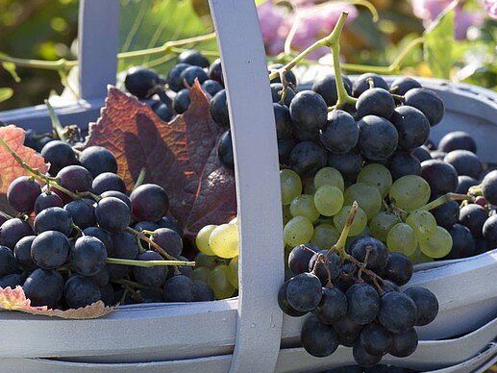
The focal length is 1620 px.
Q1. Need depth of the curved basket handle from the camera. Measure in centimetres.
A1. Close to 77 centimeters.

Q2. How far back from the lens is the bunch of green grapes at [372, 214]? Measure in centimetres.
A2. It's about 87 centimeters away.

